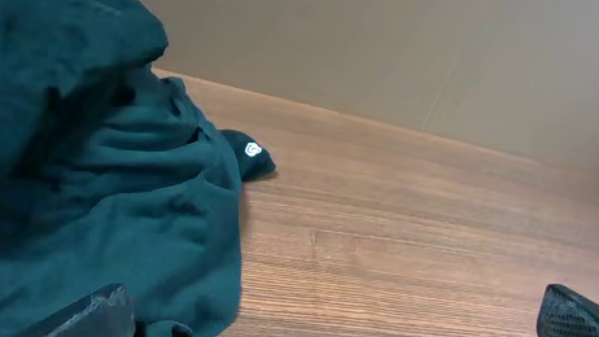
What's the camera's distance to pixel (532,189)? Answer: Judging by eye, pixel (532,189) is 585 millimetres from the camera.
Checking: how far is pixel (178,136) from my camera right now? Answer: The range from the camera to pixel (178,136) is 351 millimetres.
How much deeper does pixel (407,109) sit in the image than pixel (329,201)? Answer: The offset in depth of pixel (407,109) relative to pixel (329,201) is 202 millimetres.
